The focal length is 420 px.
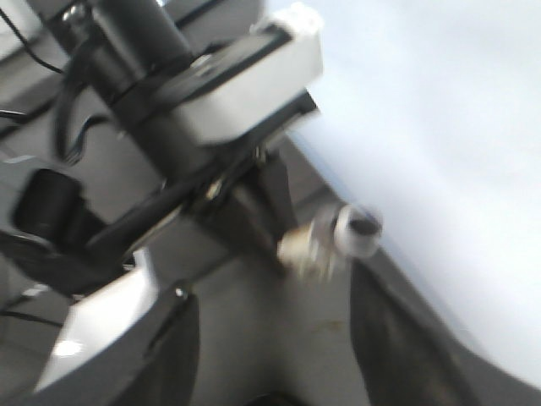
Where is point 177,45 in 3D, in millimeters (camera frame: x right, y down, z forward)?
(-47, -77, 218)

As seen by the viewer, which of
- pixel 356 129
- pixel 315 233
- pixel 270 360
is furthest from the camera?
pixel 270 360

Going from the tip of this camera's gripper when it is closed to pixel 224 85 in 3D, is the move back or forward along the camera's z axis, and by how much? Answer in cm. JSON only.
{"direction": "forward", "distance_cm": 3.3}

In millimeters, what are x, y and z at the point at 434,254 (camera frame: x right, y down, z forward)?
(180, 65, 450)

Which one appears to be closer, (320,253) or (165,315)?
(165,315)

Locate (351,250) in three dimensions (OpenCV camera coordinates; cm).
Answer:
(3.6, 2.5, 17.8)

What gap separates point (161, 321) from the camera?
3.47 inches

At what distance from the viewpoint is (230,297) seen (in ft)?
4.277

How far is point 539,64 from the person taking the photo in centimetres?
31.8

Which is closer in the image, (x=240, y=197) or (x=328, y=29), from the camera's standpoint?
(x=240, y=197)

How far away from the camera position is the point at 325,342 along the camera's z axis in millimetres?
1133

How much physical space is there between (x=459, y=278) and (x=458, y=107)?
171mm

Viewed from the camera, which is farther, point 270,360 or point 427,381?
point 270,360

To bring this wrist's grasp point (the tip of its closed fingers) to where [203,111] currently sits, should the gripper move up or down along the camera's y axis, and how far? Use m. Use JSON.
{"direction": "up", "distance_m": 0.062}

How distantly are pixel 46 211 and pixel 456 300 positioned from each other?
423mm

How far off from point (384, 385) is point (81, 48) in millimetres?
214

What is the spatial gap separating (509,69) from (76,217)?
16.75 inches

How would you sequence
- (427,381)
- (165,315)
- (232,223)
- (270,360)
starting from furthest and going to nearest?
(270,360) > (232,223) > (165,315) > (427,381)

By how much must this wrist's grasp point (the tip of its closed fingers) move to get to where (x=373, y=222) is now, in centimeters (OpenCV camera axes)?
(4.2, -2.0, 6.2)

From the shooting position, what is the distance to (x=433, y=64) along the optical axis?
0.408m

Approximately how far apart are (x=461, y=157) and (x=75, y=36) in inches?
13.33

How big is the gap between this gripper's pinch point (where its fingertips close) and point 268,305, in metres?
1.170

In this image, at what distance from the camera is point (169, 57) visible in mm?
212

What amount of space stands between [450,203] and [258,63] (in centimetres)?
33.0

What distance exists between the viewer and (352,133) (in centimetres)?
53.9

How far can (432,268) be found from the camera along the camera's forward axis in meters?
0.458

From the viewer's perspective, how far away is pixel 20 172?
0.409m
